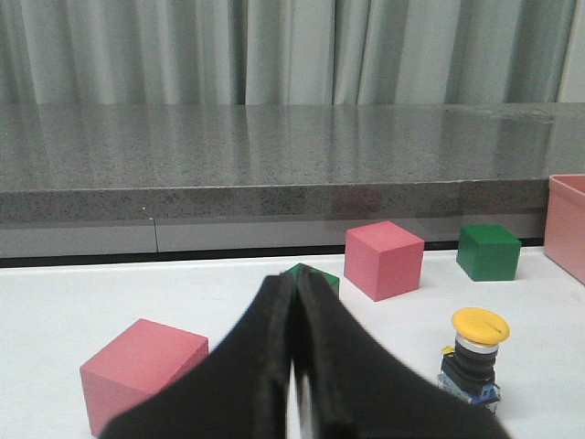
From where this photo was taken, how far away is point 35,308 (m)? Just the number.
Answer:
0.460
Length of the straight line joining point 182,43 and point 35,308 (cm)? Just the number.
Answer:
78.9
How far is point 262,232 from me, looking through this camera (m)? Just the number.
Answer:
0.554
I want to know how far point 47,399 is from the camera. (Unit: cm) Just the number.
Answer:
34.9
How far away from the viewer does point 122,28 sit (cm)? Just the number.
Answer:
107.1
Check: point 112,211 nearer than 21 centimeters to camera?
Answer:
no
